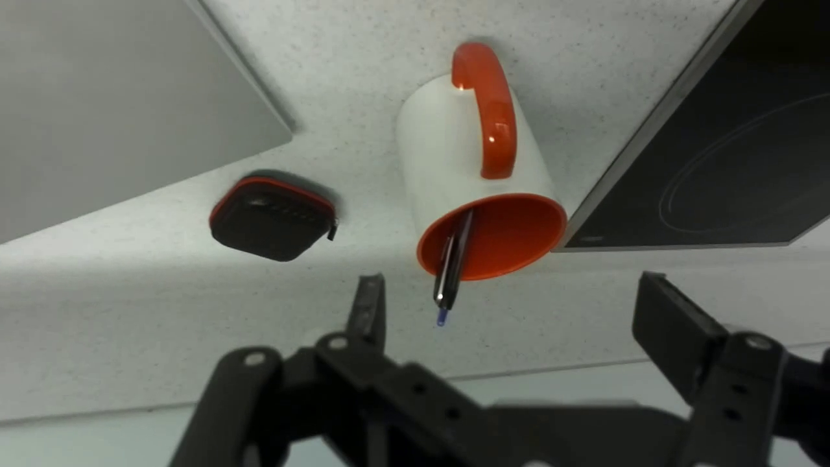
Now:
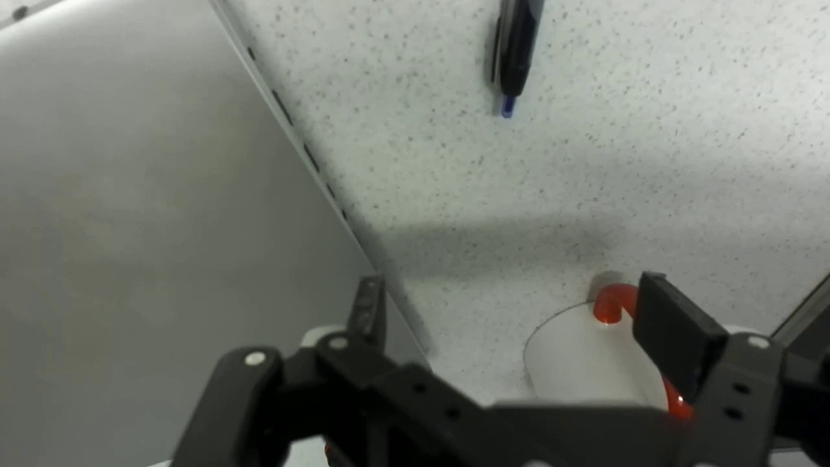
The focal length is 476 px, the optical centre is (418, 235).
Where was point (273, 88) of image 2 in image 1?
out of view
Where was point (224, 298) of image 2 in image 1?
[23, 26]
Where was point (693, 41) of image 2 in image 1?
out of view
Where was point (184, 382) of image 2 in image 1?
[23, 135]
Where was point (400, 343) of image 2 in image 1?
[247, 101]
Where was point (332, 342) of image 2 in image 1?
on the gripper
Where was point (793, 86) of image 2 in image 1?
out of view
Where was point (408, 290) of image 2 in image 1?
[250, 43]
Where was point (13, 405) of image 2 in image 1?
out of view
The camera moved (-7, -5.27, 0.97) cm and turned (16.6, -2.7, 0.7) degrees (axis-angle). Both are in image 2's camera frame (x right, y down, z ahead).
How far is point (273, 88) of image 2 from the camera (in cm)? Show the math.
Match in image 1: out of view, so can't triangulate
Depth ~ 17.8 cm
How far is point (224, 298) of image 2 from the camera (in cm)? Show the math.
Match in image 1: (23, 26)
Lens distortion: small
Without the rotation = (23, 26) rotated by (-16.6, 2.7, -0.7) degrees = (85, 184)
Disparity in x = 85 - 224 = -139 px
Pixels from centre = 85 - 418 = -333 px
Depth = (focal length * move right - pixels from centre * move ahead) / disparity = (476 * (-7) - (-333) * 0.97) / (-139) = (-3332 - (-323.01)) / (-139) = -3008.99 / (-139) = 21.6 cm
